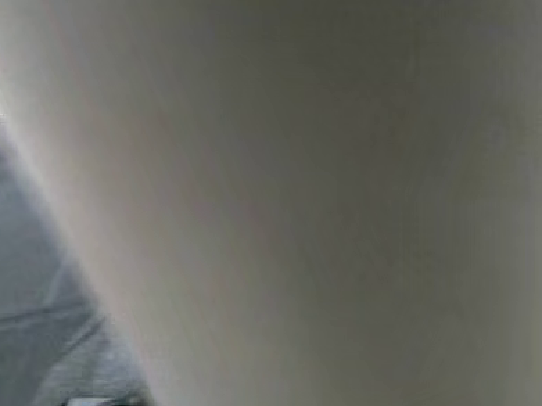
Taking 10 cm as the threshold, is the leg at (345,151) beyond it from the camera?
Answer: No
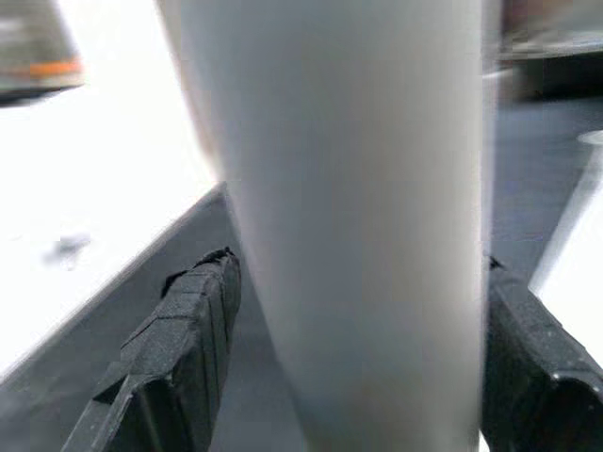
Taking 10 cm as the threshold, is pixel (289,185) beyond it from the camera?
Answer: No
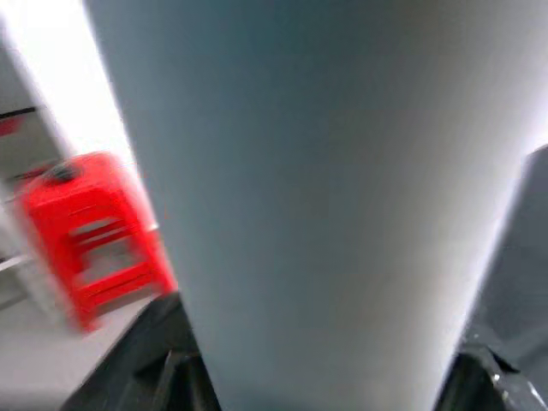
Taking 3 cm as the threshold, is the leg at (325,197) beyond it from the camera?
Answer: Yes
